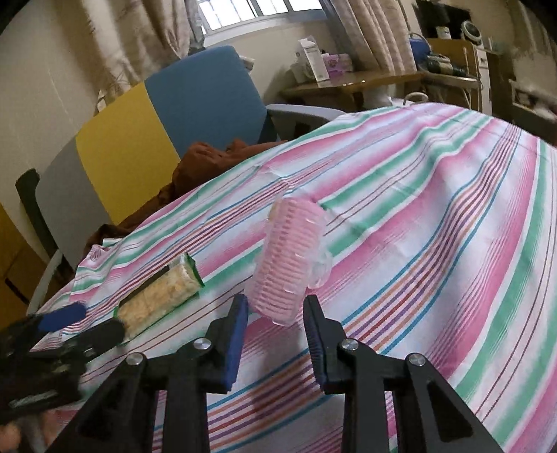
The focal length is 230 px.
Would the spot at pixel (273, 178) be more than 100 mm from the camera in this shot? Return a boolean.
True

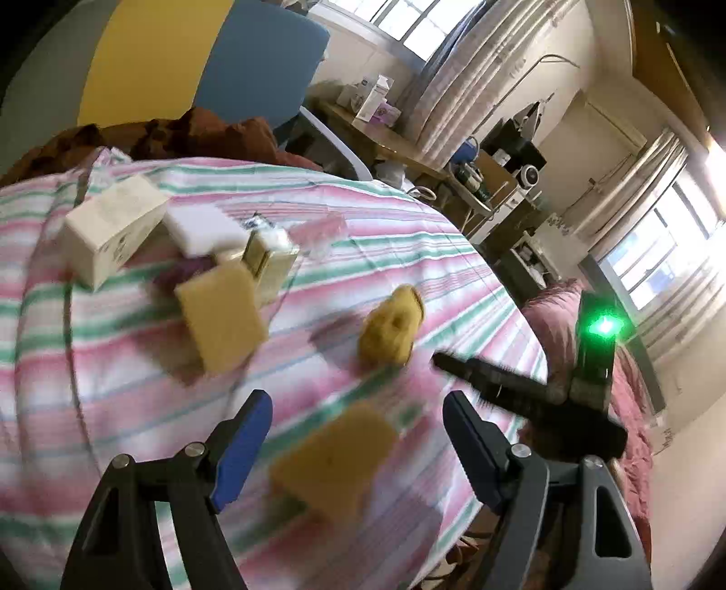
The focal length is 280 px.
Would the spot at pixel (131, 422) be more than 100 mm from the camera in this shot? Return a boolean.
True

